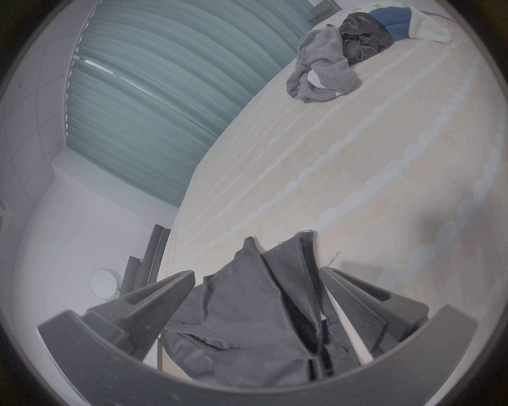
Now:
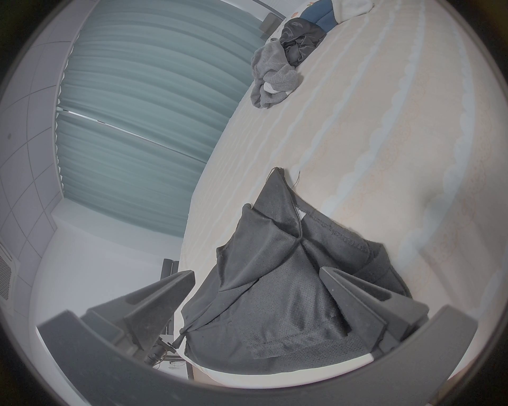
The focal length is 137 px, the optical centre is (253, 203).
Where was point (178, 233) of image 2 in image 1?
[174, 202]
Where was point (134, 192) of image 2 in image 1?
[137, 153]
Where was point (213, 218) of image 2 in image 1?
[211, 210]
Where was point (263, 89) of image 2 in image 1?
[307, 78]
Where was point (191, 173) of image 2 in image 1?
[200, 145]
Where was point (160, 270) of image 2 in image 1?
[149, 236]
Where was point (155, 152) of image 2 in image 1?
[167, 115]
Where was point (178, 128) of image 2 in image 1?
[195, 94]
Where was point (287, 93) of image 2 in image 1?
[337, 95]
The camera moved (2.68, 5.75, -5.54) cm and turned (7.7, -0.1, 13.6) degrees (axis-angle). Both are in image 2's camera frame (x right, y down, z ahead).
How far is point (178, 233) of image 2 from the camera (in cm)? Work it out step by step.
Match in image 1: (174, 202)
Lens distortion: too large to triangulate
Depth ≈ 240.2 cm
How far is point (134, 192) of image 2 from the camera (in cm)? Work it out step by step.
Match in image 1: (137, 153)
Lens distortion: too large to triangulate
Depth ≈ 163.6 cm
